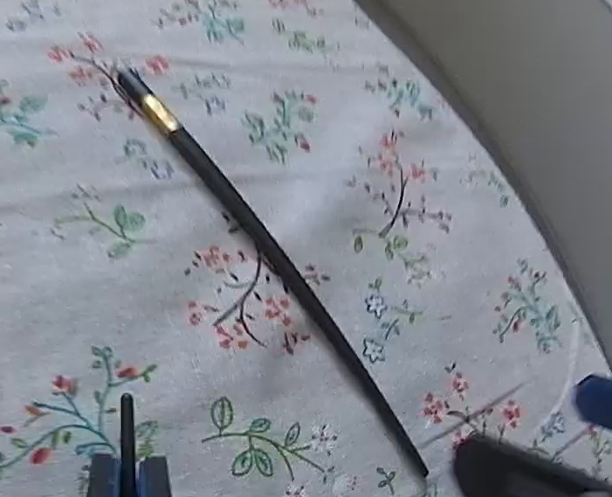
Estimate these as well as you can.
Quick one: depth of the surface at 79,358, in centimeters? Number only. 14.8
Measure how far the surface at 85,408 and the surface at 71,97 are from each other. In centimeters, please. Number only. 13.1
I want the one farther from the camera, the surface at 491,65 or the surface at 85,408. surface at 491,65
